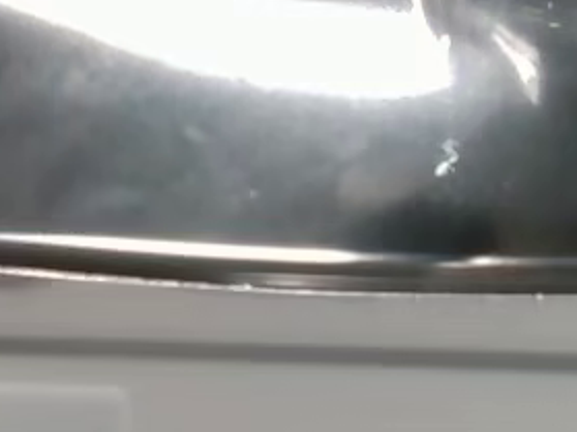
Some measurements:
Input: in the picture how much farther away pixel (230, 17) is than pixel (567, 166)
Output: 24 millimeters
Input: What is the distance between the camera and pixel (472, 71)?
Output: 161 millimeters
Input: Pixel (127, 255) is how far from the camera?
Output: 156 millimeters
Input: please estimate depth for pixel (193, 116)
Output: 167 millimeters
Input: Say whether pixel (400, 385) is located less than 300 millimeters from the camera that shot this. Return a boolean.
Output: True
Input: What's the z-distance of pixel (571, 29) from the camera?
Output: 161 millimeters
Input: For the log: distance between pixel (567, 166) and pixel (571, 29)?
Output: 21 millimeters
